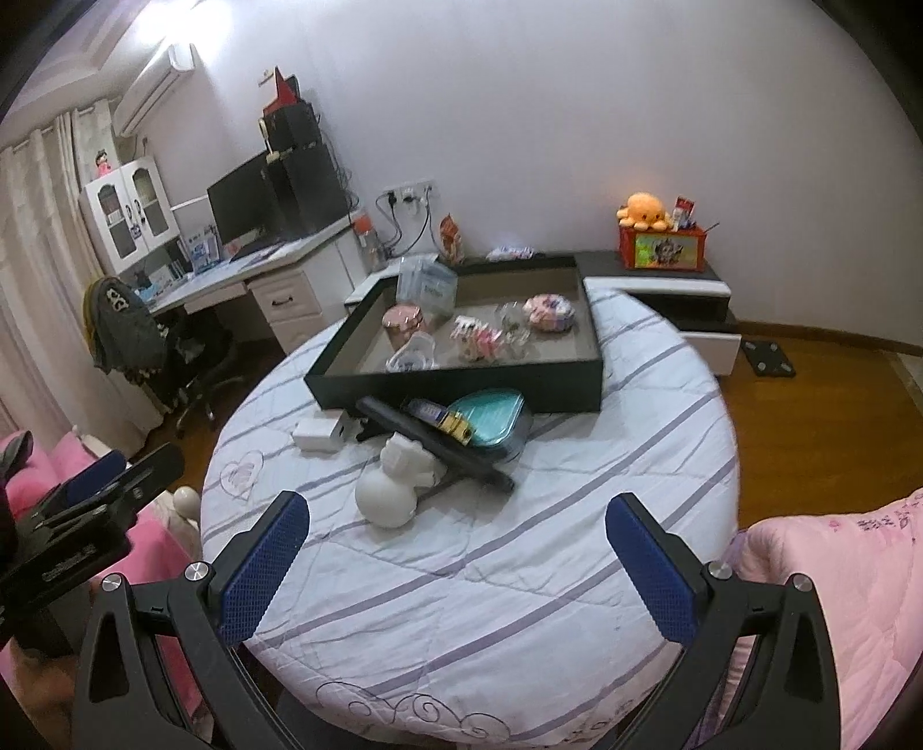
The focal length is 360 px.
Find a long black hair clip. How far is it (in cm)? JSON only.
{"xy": [432, 445], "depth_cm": 25.1}
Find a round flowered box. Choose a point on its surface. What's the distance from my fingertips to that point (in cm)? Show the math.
Where the fingertips would meet: pixel (457, 493), depth ≈ 12.9 cm
Round flowered box: pixel (548, 311), depth ≈ 37.4 cm
Forward = object depth − fingertip depth = 37.4 − 12.9 = 24.5 cm
Right of the fingertips ≈ 10.2 cm
Down from the fingertips ≈ -12.8 cm
Total distance = √(forward² + right² + down²) = √(24.5² + 10.2² + (-12.8)²) = 29.5 cm
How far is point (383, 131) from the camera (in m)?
1.175
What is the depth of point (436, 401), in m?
0.314
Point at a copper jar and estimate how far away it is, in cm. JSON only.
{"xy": [403, 326], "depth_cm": 37.7}
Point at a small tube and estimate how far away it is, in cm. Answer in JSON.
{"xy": [438, 416], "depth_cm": 26.8}
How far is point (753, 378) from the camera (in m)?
1.104
